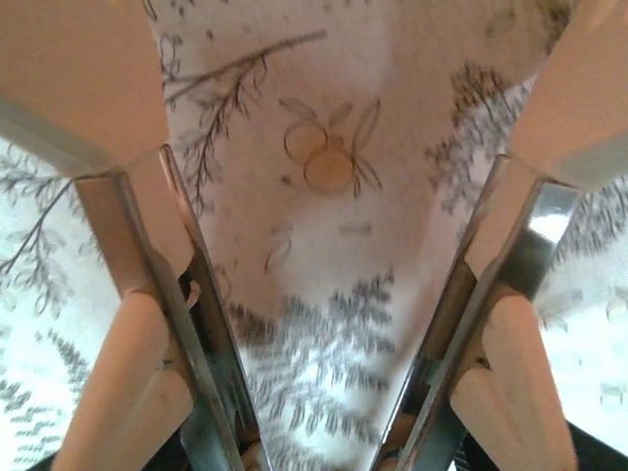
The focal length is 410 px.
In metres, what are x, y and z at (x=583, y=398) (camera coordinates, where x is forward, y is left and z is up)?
(0.107, -0.071, -0.043)

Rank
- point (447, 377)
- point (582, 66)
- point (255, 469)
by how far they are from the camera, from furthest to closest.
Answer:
point (255, 469), point (447, 377), point (582, 66)

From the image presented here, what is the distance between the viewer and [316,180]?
8.5 centimetres

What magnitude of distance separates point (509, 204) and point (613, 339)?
6.5 centimetres

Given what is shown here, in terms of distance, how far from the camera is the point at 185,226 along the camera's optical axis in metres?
0.071

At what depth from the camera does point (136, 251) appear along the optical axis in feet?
0.204

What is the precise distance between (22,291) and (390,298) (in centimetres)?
8.5

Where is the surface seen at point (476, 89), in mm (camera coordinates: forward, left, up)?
(78, -31, 28)

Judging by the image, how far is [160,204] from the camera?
2.58 inches

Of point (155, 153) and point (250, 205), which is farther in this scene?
point (250, 205)

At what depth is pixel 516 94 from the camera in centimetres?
7.8

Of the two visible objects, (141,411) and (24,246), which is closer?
(141,411)

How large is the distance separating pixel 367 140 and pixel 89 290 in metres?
0.071

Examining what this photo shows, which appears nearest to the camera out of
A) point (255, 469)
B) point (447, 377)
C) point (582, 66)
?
point (582, 66)

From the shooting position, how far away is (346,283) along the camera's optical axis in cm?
9.4

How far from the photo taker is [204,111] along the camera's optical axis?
0.080m

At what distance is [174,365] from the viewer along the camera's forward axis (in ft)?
0.231

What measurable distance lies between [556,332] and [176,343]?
8.7 centimetres

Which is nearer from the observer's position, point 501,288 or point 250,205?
point 501,288

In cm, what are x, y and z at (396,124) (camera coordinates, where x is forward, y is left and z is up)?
(8.0, -1.6, 2.2)

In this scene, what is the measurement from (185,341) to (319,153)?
43mm

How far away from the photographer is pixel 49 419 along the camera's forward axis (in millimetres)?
110

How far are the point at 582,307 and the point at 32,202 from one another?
12.6 cm
